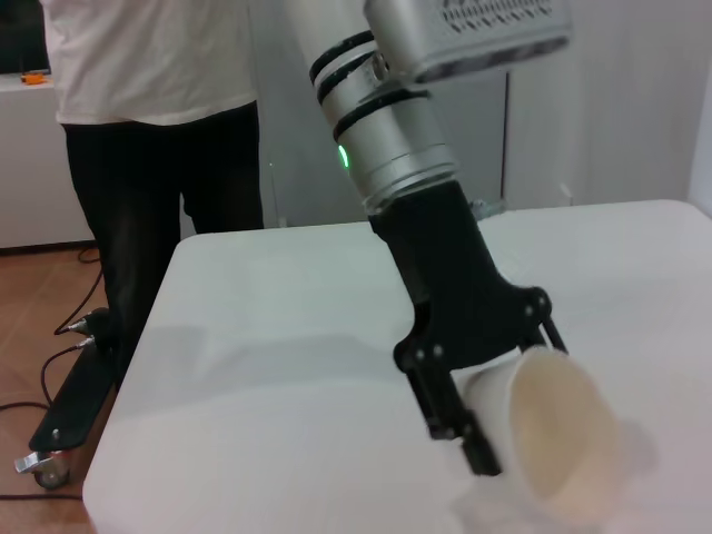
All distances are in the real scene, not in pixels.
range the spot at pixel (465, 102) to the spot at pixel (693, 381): 123 centimeters
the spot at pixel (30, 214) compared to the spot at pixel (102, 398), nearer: the spot at pixel (102, 398)
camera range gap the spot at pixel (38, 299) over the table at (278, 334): 152 centimeters
